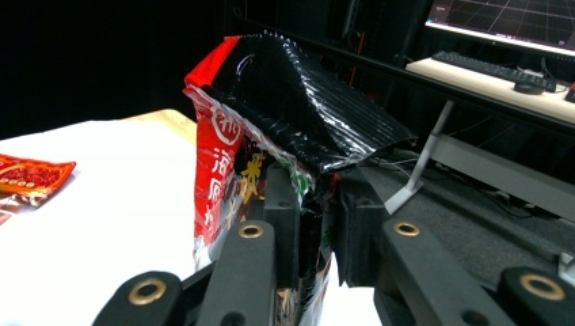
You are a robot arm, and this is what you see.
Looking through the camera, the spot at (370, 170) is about 189 cm away.
